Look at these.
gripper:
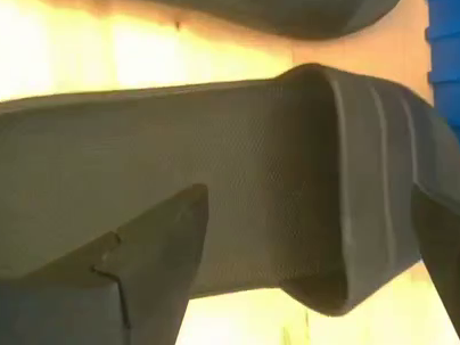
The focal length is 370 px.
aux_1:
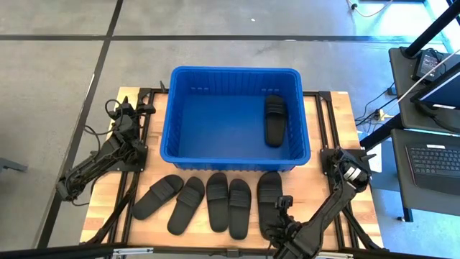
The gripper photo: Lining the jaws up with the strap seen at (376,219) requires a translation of 3.0 centimetres to the right and 3.3 centimetres down.
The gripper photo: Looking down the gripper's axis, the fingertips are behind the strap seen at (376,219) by 4.1 centimetres.
